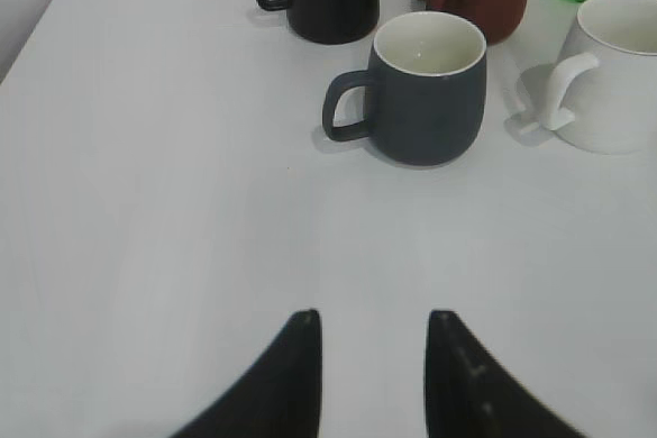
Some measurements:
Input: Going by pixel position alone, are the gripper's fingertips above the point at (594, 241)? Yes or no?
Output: No.
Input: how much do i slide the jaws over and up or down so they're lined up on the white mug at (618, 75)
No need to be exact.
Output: Slide 17 centimeters right and 2 centimeters up.
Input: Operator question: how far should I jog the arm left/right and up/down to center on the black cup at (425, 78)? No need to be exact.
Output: 4 centimeters right and 2 centimeters up, then it's aligned.
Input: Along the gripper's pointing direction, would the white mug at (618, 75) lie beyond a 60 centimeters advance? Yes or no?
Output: no
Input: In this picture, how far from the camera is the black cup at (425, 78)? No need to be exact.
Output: Approximately 35 centimeters.
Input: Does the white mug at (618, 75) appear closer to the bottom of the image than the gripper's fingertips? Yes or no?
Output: No.
